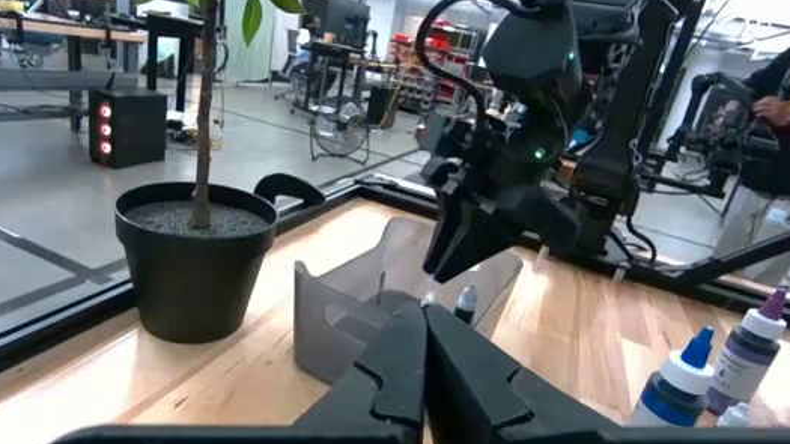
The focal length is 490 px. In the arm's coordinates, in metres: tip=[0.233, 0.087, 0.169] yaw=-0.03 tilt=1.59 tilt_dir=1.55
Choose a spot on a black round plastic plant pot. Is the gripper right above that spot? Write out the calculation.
Black round plastic plant pot: pixel (194, 265)
Spot straight below the gripper: below the picture
Offset right in the picture ≈ -0.130 m
Offset up in the picture ≈ 0.218 m
Picture right, in the arm's axes = (cos(yaw), sin(yaw)) = (cos(-0.03), sin(-0.03)) = (1.000, -0.030)
Picture up, in the arm's axes = (-sin(yaw), cos(yaw)) = (0.030, 1.000)
Move = offset right * picture right + offset up * picture up = -0.130 * (1.000, -0.030) + 0.218 * (0.030, 1.000) = (-0.123, 0.222) m
Target = tip + move = (0.233, 0.087) + (-0.123, 0.222) = (0.110, 0.309) m
Distance to move = sqrt((-0.123)^2 + 0.222^2) = 0.254 m
Lined up (within 0.02 m)? 0.254 >= 0.02, so no
